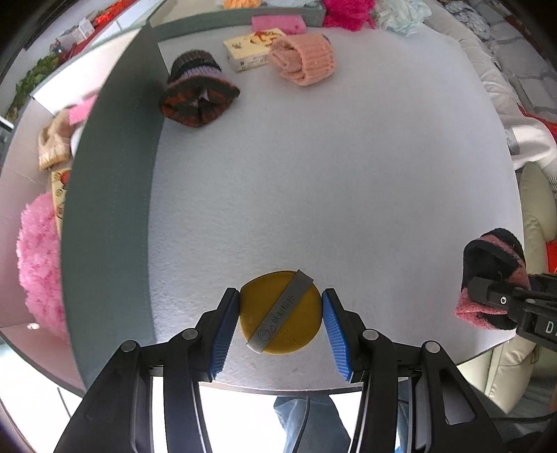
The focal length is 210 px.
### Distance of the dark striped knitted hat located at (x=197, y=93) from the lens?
Close to 133 mm.

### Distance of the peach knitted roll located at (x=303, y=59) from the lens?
Close to 140 mm.

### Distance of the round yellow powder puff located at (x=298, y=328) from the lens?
Close to 107 mm.

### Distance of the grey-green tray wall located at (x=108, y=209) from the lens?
Close to 101 mm.

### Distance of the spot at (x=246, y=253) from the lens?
Close to 161 mm.

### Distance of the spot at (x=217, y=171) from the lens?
Close to 165 mm.

